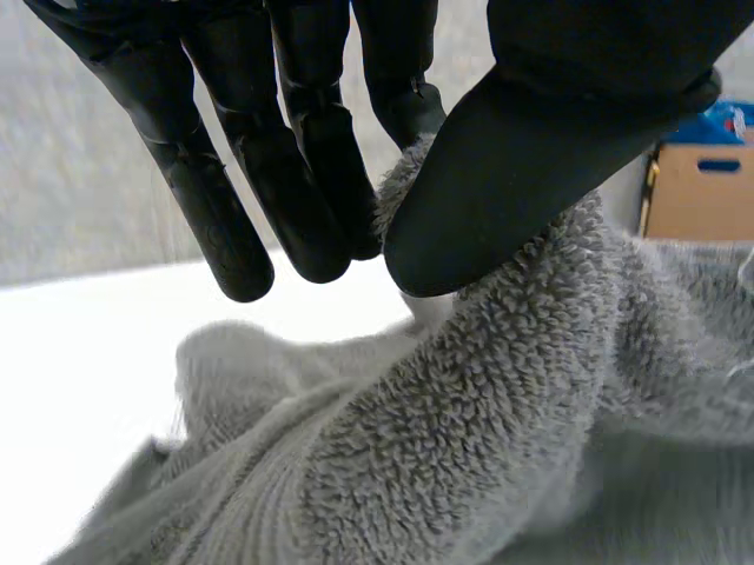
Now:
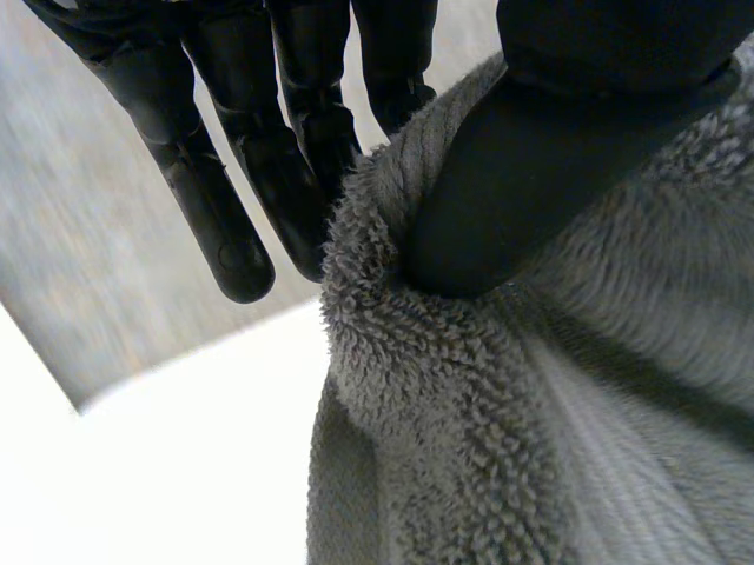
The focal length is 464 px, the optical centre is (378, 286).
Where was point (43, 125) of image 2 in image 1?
out of view
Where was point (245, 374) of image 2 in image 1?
out of view
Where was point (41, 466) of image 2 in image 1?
out of view
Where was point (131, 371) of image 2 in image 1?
out of view
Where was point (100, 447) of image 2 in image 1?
out of view
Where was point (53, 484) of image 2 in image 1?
out of view
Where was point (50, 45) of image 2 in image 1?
out of view
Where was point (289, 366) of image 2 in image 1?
out of view
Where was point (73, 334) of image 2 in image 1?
out of view
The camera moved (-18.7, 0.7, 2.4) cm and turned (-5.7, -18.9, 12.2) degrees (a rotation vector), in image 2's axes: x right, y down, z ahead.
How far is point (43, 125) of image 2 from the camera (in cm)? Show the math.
In image 1: out of view, so can't triangulate
Depth ~ 51.8 cm
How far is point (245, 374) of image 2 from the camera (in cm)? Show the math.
In image 1: out of view, so can't triangulate
Depth ~ 52.0 cm
